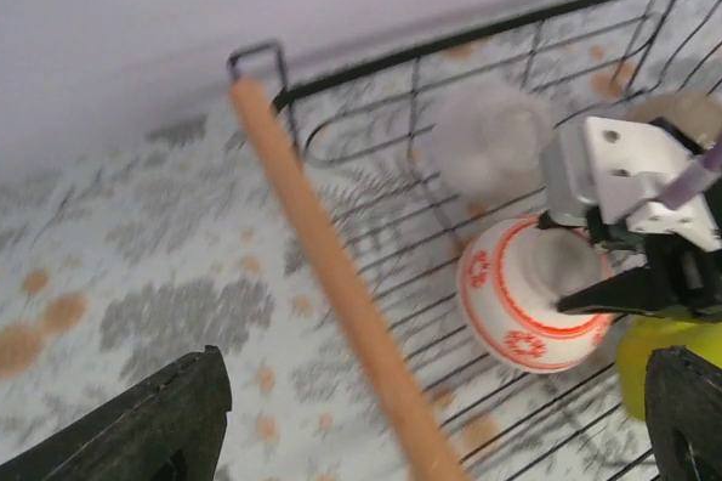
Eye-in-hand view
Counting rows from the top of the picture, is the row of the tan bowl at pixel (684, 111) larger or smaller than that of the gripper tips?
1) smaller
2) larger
1

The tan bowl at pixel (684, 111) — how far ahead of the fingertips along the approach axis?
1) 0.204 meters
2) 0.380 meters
2

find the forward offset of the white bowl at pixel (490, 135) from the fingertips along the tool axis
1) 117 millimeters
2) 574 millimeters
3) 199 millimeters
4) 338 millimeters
4

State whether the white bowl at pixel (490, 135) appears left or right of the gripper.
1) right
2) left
1

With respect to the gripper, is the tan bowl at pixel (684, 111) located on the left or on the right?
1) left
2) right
2

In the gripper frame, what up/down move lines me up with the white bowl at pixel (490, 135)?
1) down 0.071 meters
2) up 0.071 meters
1

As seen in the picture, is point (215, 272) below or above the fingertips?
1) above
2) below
1

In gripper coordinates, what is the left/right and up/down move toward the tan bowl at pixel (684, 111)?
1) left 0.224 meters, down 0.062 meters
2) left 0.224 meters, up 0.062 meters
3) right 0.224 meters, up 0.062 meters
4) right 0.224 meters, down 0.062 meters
4

